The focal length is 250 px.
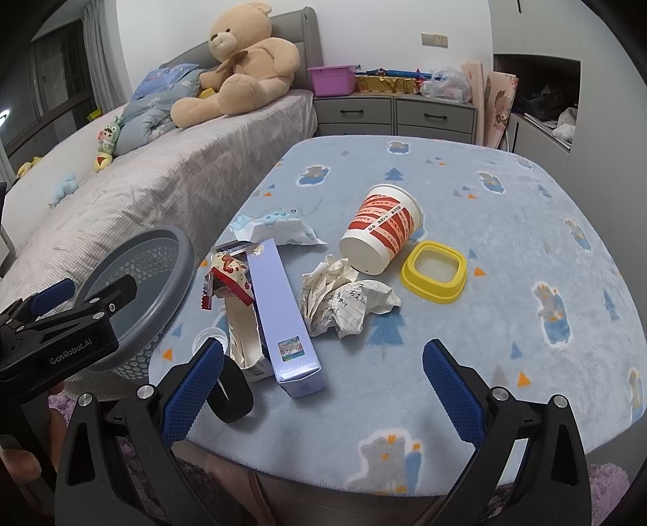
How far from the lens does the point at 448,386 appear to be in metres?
0.082

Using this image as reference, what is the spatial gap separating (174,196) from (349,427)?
2.060 ft

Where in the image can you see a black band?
(231,395)

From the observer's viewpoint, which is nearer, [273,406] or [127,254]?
[273,406]

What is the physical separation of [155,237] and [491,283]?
19.66 inches

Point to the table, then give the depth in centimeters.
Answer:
(506, 251), 25.7 centimeters

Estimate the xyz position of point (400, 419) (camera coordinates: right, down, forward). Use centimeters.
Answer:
(5.8, 11.3, 15.8)

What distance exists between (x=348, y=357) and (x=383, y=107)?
1.369 metres

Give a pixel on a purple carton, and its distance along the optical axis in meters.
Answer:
(283,308), 0.190 meters

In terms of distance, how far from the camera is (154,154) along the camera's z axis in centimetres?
65.2

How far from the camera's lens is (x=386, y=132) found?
1.227 metres

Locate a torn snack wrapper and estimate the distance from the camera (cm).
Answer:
[229,279], 18.3 cm

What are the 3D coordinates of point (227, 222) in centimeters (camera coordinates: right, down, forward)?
(-30.8, -15.5, 74.5)

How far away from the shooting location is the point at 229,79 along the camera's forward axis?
713 millimetres

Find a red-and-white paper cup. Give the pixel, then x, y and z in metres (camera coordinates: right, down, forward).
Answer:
(382, 229), at (0.056, -0.040, 0.228)

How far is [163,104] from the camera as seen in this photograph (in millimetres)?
1008

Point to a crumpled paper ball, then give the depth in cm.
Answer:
(344, 300), 19.7 cm

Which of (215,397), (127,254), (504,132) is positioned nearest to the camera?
(215,397)

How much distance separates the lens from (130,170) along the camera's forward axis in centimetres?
58.3

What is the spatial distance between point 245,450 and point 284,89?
138.5cm

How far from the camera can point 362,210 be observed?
0.813ft

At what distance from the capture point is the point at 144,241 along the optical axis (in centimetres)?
36.1

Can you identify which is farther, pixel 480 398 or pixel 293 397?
pixel 293 397
